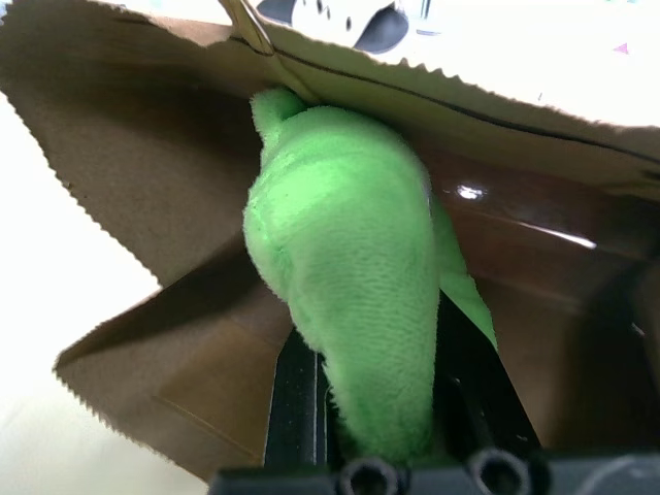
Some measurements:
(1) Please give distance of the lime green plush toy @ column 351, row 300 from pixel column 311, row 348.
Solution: around 1.1 cm
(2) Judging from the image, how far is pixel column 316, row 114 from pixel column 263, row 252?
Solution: around 2.9 cm
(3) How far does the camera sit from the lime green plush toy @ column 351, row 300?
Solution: around 5.5 cm
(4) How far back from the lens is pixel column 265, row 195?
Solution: around 6.1 cm
